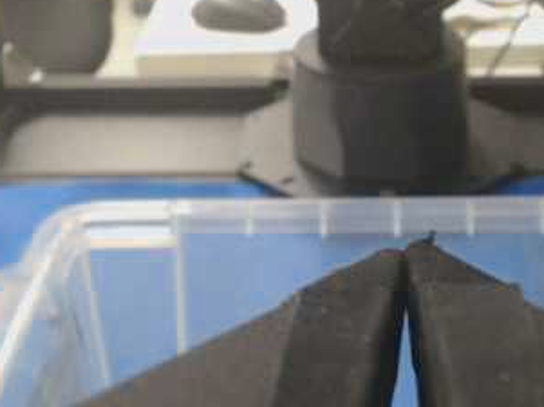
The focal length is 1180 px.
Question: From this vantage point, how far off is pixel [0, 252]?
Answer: 75.0 centimeters

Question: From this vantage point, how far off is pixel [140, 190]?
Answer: 79.9 centimeters

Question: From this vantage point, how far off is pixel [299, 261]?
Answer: 48.7 centimeters

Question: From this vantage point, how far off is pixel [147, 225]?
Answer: 48.0 centimeters

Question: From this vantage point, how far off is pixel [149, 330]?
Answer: 49.9 centimeters

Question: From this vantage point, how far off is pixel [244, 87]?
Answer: 91.6 centimeters

